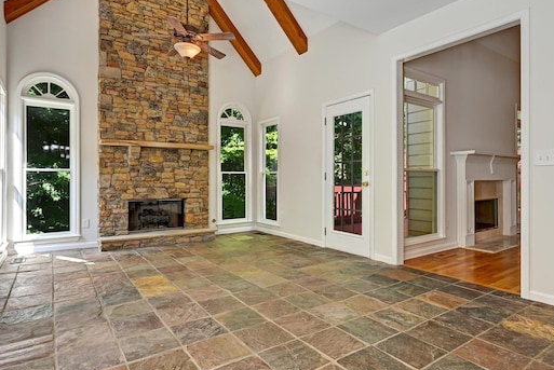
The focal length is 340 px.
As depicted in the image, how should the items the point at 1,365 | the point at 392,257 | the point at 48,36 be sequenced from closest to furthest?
1. the point at 1,365
2. the point at 392,257
3. the point at 48,36

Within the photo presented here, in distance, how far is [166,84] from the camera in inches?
221

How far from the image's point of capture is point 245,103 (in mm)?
6601

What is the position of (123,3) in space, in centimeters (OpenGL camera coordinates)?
(-241, 285, -520)

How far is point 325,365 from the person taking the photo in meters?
1.90

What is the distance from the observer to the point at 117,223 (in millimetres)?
5160

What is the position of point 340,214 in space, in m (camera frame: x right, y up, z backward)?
(0.90, -0.41, -4.83)

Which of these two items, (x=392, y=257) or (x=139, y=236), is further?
(x=139, y=236)

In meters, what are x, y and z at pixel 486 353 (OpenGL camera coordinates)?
(1.23, -0.98, -2.02)

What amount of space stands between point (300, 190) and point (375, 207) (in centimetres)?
155

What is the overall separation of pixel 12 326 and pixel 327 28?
4876 millimetres

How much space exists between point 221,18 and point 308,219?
12.9ft

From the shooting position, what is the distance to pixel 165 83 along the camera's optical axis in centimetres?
560

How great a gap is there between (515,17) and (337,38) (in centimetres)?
229

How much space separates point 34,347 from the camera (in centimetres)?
212

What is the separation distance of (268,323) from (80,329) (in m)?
1.29

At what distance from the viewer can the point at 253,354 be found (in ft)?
6.64

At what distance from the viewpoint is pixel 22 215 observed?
186 inches

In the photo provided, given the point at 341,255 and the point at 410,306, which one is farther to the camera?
the point at 341,255

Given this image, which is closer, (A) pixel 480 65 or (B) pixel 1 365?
(B) pixel 1 365

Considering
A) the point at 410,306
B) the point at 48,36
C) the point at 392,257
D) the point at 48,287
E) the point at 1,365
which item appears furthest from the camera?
the point at 48,36

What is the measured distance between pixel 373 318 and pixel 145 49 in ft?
16.9

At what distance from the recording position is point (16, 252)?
15.4 ft
